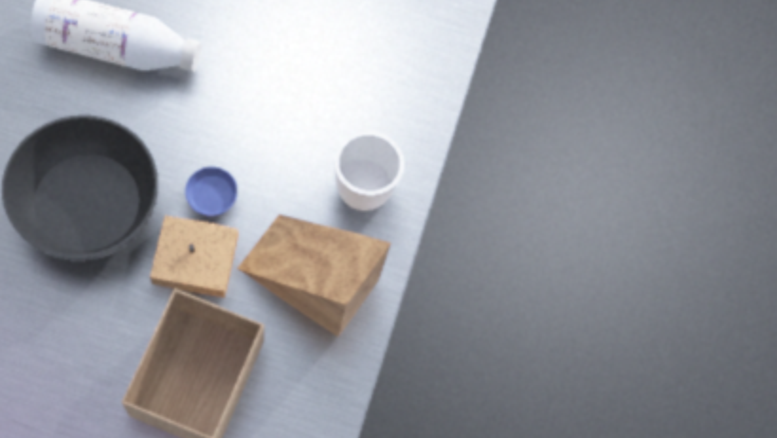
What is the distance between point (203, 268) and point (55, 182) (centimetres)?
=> ~17.7 centimeters
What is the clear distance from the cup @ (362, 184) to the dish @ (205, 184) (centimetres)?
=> ~9.5 centimeters
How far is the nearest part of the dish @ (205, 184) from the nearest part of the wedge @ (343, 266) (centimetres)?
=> ~4.1 centimeters
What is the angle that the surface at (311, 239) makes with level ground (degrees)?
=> ~40 degrees
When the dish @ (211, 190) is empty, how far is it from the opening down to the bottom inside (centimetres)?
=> ~0.9 centimeters
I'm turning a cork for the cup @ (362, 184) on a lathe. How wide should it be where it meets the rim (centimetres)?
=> ~6.0 centimeters
